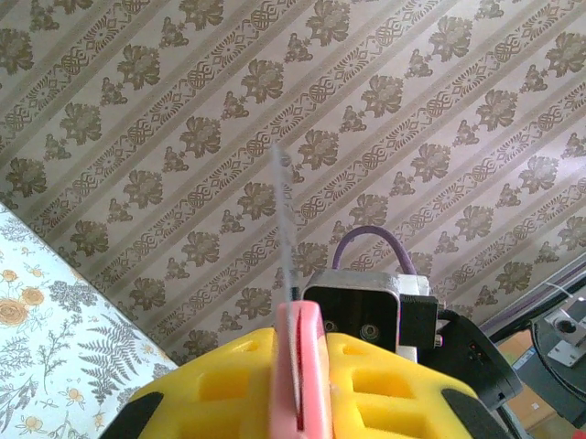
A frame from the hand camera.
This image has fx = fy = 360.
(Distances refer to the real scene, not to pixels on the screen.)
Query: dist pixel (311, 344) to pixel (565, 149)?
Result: 732 mm
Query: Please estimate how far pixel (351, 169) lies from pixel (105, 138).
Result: 411 mm
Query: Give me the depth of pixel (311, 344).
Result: 64 mm
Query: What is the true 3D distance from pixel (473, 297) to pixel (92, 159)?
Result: 730 mm
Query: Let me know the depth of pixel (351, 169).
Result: 609 mm
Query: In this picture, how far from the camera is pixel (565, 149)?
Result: 611 mm
